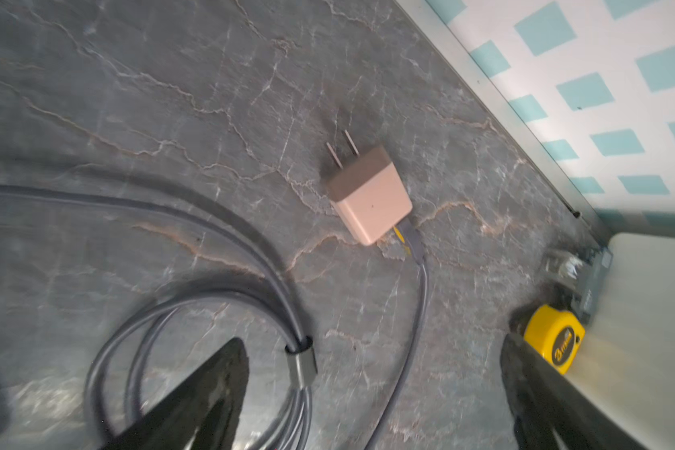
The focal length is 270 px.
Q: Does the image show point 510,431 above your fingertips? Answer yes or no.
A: no
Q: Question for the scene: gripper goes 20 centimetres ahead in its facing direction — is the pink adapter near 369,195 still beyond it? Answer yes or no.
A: no
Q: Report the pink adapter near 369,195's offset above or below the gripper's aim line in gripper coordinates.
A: 2.1 centimetres up
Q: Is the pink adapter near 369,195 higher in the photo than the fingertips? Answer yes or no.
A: yes
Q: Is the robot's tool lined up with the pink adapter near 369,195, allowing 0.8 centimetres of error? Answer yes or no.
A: no
